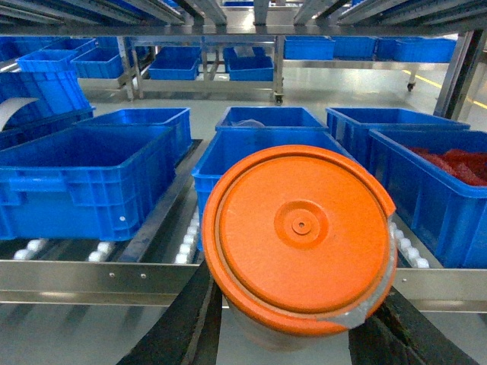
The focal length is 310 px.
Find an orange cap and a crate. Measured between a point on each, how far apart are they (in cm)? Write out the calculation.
Orange cap: pixel (297, 243), depth ≈ 6.6 cm
Crate: pixel (80, 182), depth ≈ 57.0 cm
Difference across the image ≈ 32.6 cm
Depth difference = 57.0 - 6.6 = 50.4 cm
Straight-line distance = √(difference across the image² + depth difference²) = √(32.6² + 50.4²) = 60.0 cm
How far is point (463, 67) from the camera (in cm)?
103.0
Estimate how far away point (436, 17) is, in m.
1.018
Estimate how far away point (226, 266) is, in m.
0.065
